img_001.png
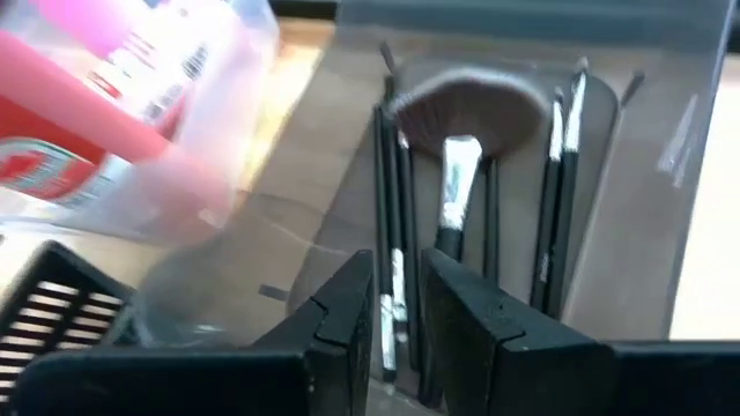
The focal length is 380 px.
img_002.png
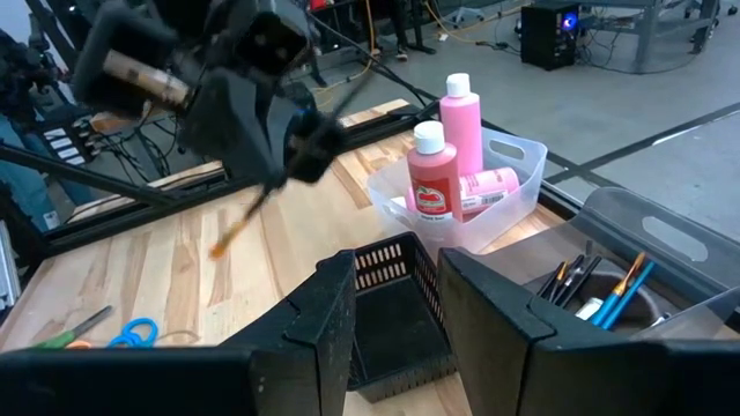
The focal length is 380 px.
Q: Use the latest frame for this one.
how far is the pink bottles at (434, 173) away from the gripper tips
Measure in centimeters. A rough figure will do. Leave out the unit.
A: 26
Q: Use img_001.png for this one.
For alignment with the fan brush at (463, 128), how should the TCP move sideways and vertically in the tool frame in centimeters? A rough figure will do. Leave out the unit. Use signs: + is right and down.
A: 4, -2
